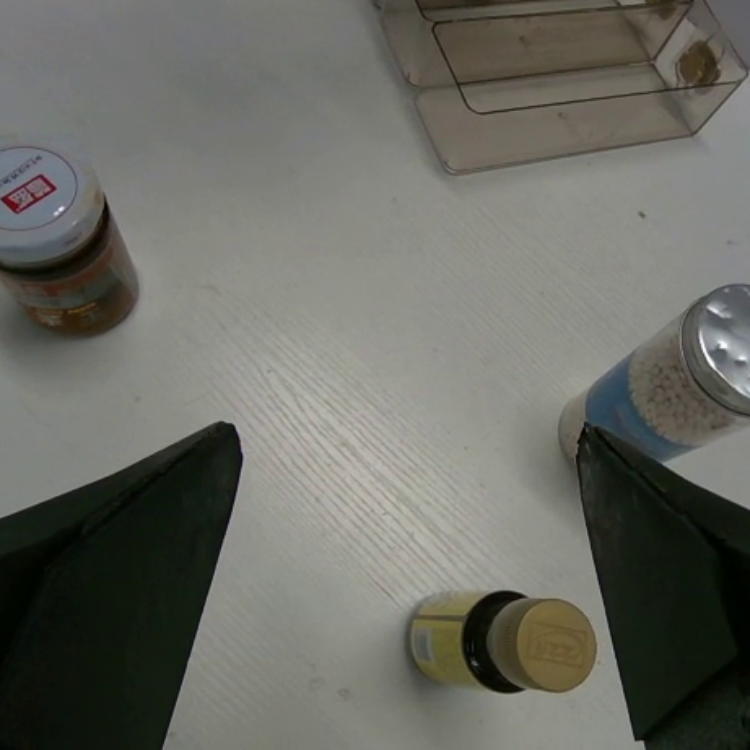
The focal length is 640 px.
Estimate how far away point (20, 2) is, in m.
0.428
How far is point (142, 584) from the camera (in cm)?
10.2
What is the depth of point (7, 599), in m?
0.070
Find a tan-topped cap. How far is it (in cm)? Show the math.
Location: (540, 636)
Edges: (488, 645), (596, 645)
Span in the image = 596 - 488 = 108 px
Real span ≈ 3.6 cm
Depth = focal length × real span / span in the image = 640 × 3.6 / 108 = 21.3 cm
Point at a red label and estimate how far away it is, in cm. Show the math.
Location: (34, 189)
Edges: (9, 205), (51, 180)
Span in the image = √((51 - 9)² + (205 - 180)²) = 49 px
Real span ≈ 2.0 cm
Depth = focal length × real span / span in the image = 640 × 2.0 / 49 = 26.1 cm
